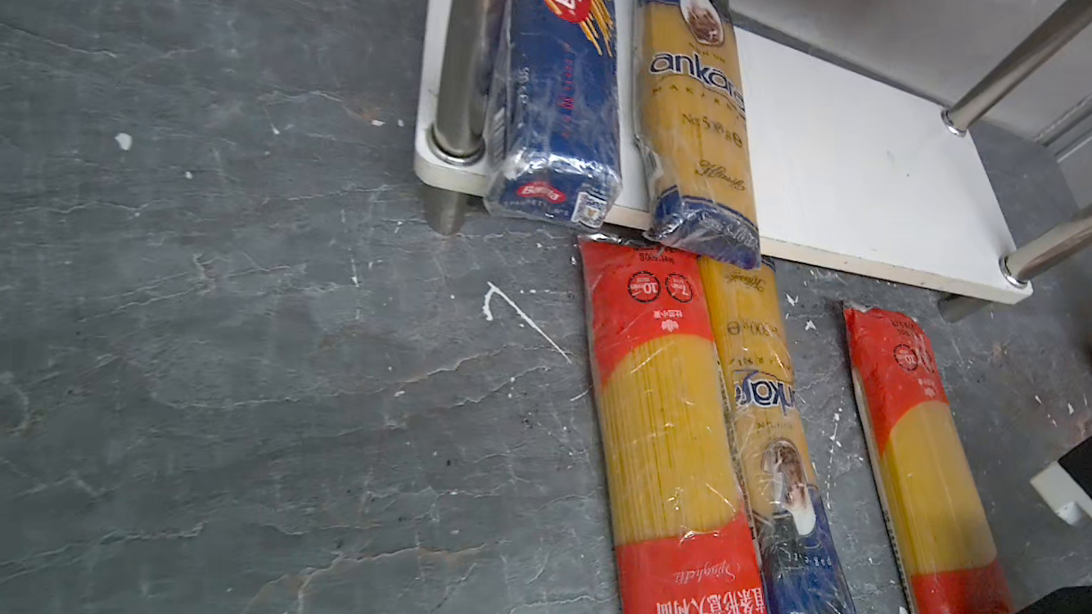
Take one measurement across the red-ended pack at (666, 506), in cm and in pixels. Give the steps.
Physical span ≈ 7.5 cm
Endpoints: (611, 515), (741, 496)
Apparent span = sqrt((741 - 611)^2 + (515 - 496)^2) = 131 px
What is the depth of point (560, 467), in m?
0.319
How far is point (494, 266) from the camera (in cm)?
35.3
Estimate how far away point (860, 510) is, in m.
0.392
